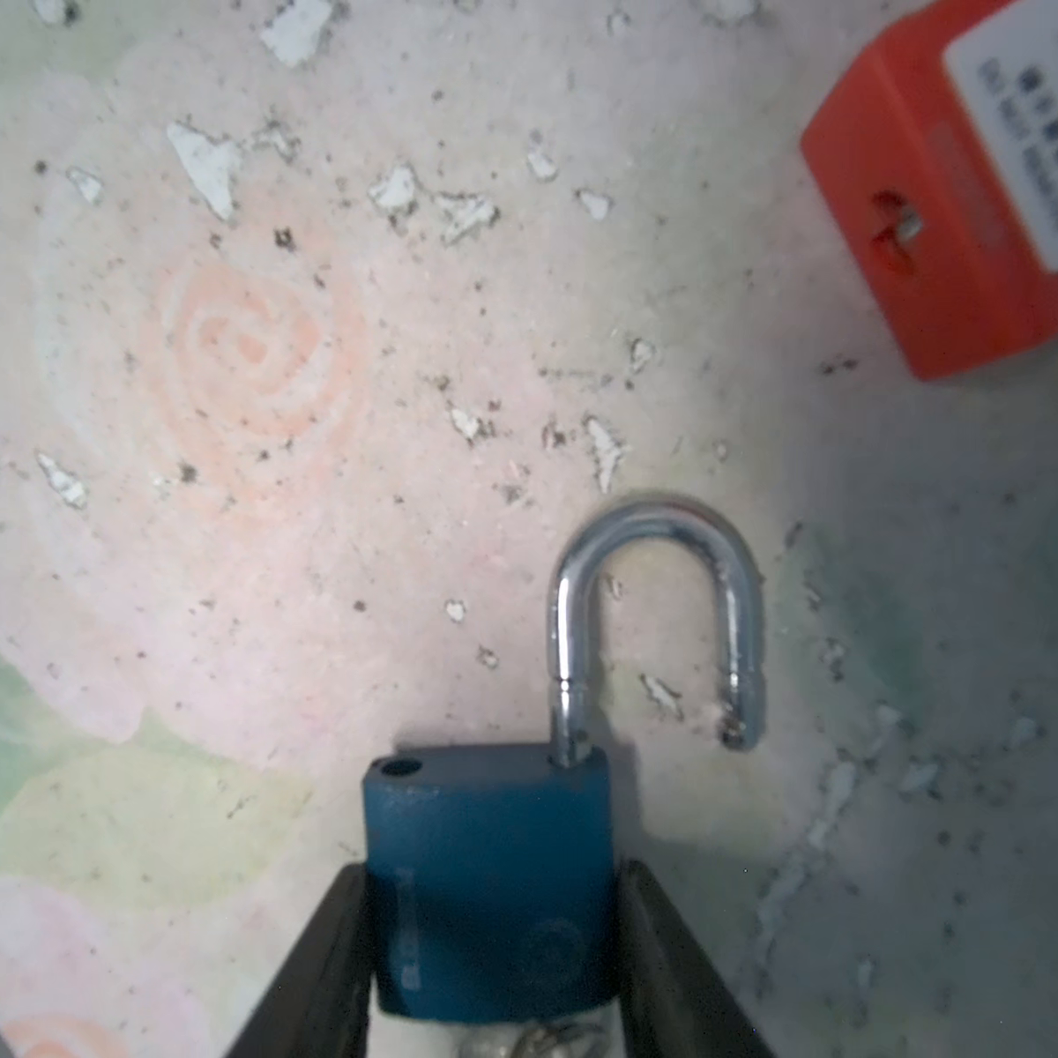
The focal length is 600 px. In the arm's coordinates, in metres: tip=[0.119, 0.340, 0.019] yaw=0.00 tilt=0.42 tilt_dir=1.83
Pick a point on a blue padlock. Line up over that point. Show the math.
Blue padlock: at (491, 879)
Spot straight below the gripper: (480, 895)
Error right in the image: about 0.003 m
Error up in the image: about 0.007 m
Image right, in the arm's axes = (cos(yaw), sin(yaw)) = (cos(0.00), sin(0.00)) = (1.000, 0.000)
Image up, in the arm's axes = (-sin(yaw), cos(yaw)) = (0.000, 1.000)
Move = error right * image right + error up * image up = 0.003 * (1.000, 0.000) + 0.007 * (0.000, 1.000) = (0.003, 0.007) m
Target = tip + move = (0.119, 0.340) + (0.003, 0.007) = (0.122, 0.347) m
Distance to move = sqrt(0.003^2 + 0.007^2) = 0.008 m
Already lined up (within 0.02 m)? 0.008 < 0.02, so yes
